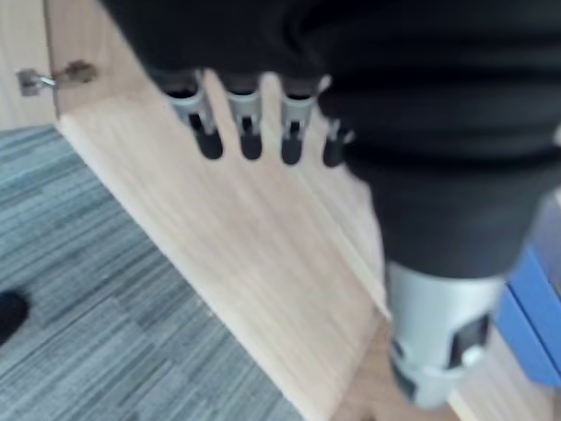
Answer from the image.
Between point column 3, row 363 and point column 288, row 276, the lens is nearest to point column 3, row 363.
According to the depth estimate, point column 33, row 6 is 30 centimetres from the camera.
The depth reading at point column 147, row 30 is 6 centimetres.
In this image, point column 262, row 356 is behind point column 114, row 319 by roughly 9 centimetres.
